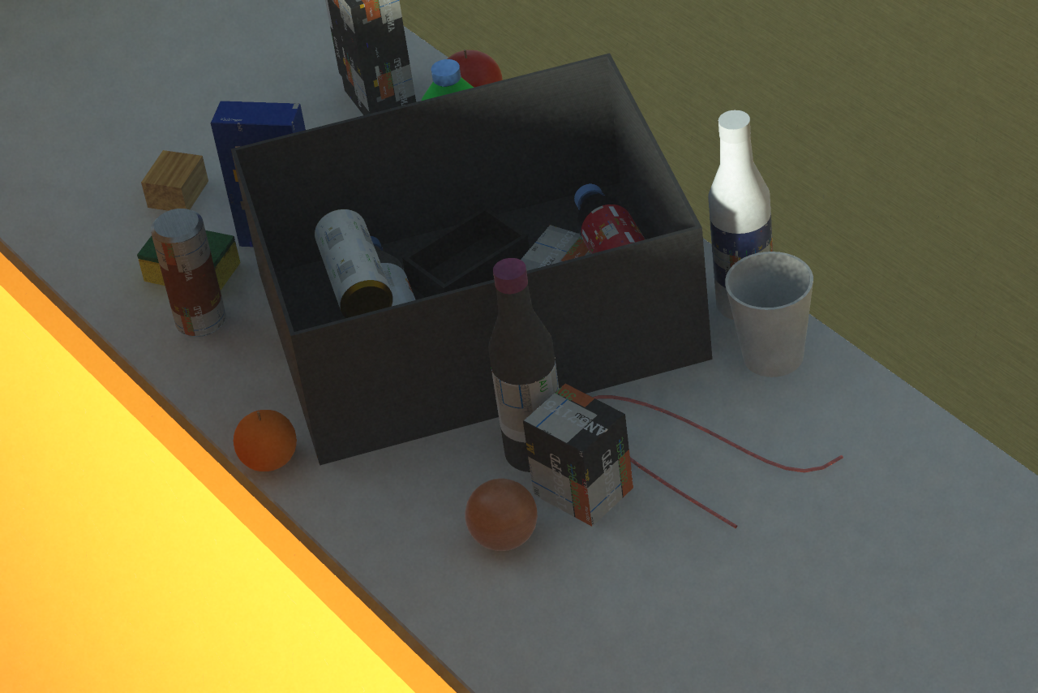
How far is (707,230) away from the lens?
4.00 metres

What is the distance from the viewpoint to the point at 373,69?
2.86 meters

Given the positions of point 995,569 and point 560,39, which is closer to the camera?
point 995,569

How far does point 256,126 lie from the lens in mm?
2657

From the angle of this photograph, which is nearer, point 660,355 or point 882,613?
point 882,613

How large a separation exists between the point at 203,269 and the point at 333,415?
24.5 cm

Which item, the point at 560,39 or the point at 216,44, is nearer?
the point at 216,44

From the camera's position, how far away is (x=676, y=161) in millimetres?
4135

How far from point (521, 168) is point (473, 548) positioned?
493 mm

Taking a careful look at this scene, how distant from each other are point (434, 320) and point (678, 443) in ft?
0.86

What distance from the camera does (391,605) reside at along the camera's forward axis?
7.795 feet

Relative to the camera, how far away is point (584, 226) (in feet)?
8.63

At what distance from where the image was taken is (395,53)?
2.86m

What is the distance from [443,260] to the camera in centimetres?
271.2

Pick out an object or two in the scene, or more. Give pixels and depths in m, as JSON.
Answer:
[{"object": "block", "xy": [174, 181], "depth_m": 2.815}, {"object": "can", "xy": [188, 272], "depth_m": 2.615}]

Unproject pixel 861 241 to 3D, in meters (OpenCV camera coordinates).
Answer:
(0.519, -0.159, 3.947)

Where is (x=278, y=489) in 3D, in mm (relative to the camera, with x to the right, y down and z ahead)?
(-231, 137, 2502)

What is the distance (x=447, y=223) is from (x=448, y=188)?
4.6 cm
